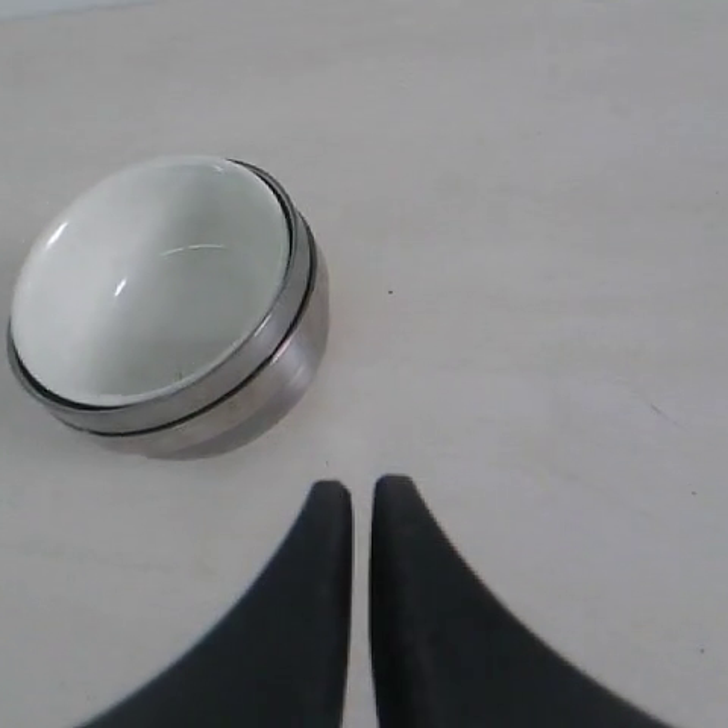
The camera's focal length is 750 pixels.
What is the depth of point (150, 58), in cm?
61.2
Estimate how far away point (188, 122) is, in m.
0.54
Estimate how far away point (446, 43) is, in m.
0.50
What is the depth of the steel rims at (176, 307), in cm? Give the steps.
Physical size ~ 14.0 cm
Endpoints: (11, 307), (328, 307)
Apparent size = 328 - 11 = 317 px
Depth = focal length * physical size / apparent size = 750 * 14.0 / 317 = 33.1 cm
